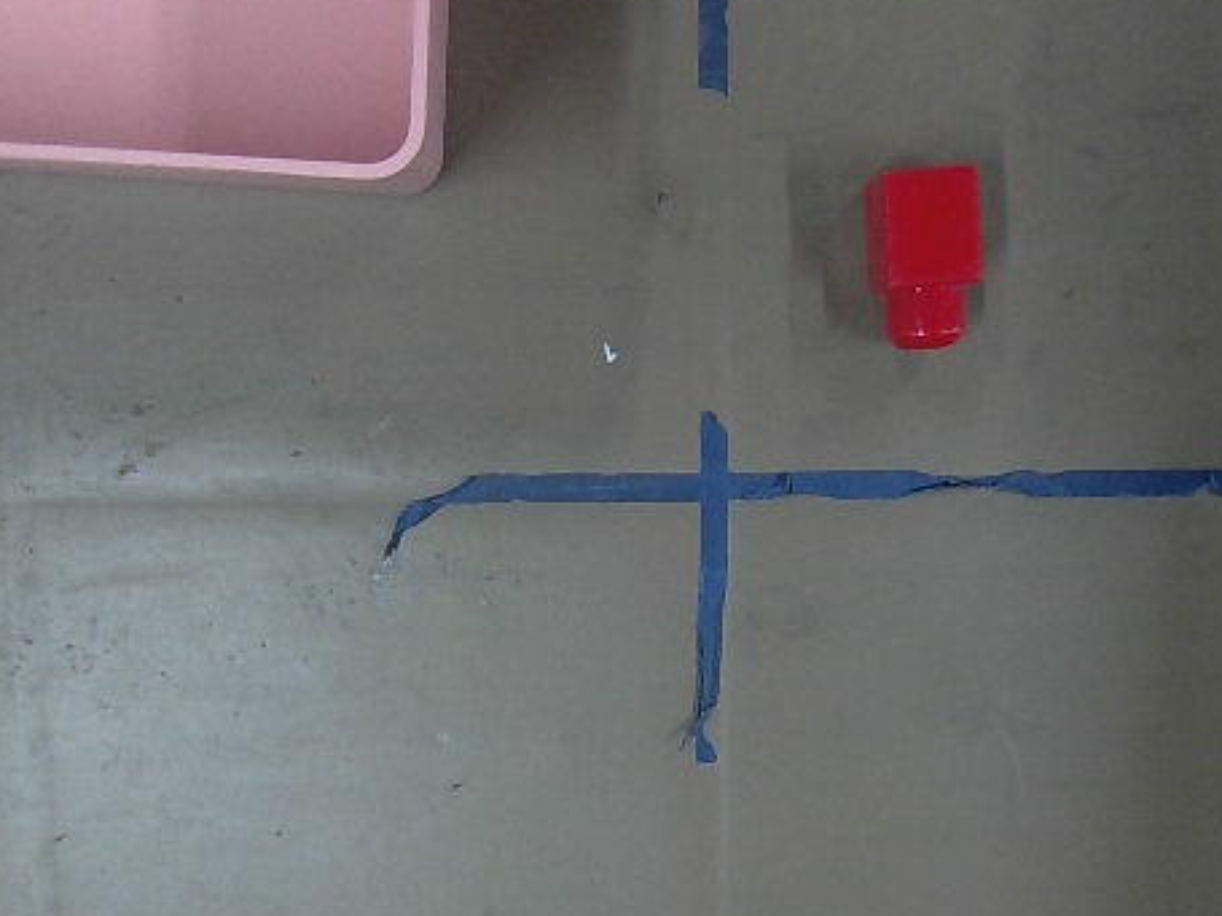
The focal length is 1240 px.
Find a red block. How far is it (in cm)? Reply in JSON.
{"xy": [922, 210], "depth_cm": 40.4}
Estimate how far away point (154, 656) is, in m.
0.449
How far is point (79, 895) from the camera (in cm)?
46.2
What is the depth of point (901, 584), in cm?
45.4
